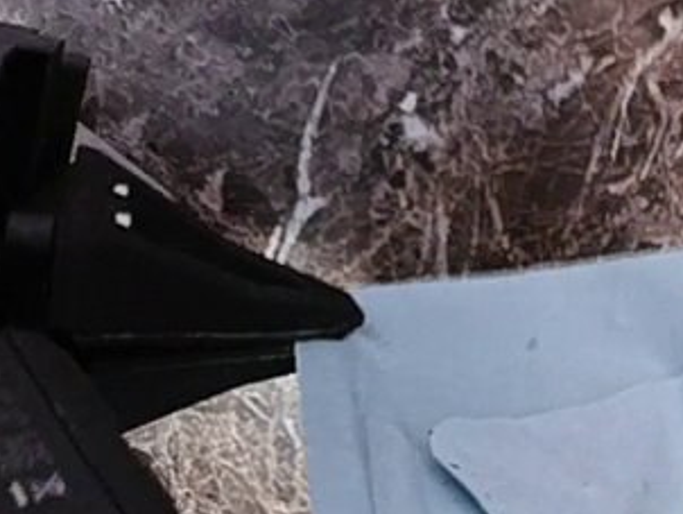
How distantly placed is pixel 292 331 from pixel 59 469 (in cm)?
9.4

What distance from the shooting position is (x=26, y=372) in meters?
0.094

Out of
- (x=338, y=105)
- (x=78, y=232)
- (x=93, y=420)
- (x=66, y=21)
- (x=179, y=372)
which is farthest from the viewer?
(x=66, y=21)

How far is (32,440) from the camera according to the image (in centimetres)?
8.2

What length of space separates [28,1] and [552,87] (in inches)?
10.63

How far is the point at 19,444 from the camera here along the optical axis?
3.15 inches

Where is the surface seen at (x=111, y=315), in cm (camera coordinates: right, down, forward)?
(-4.4, 1.1, 14.2)

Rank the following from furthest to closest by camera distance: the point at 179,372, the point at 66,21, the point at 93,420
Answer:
1. the point at 66,21
2. the point at 179,372
3. the point at 93,420

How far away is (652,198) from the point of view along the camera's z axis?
0.182 metres

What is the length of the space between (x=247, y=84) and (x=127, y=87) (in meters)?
0.065

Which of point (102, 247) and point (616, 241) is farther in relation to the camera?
point (616, 241)

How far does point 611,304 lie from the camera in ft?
0.541

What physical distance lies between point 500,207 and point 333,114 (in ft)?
0.211

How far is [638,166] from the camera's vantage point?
18.5 centimetres

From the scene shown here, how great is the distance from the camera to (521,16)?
0.675 feet

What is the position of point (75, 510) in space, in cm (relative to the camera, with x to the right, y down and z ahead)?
(-2.8, 2.6, 7.4)

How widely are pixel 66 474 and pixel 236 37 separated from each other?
21.2 centimetres

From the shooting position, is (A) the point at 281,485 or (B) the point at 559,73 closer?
(B) the point at 559,73

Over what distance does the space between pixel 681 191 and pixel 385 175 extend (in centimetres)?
8.6

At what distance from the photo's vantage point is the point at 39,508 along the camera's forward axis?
0.072m

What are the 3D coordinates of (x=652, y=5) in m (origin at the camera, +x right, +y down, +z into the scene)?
(0.080, -0.066, 0.185)

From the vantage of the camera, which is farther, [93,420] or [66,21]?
[66,21]

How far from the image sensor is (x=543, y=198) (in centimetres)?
19.9
